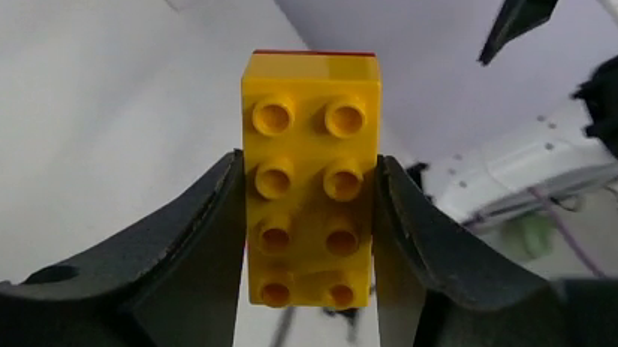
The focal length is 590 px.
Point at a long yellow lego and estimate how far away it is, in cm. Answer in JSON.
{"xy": [310, 102], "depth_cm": 13.3}
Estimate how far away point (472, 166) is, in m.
0.618
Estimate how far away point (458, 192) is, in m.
0.621
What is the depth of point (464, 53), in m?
0.892
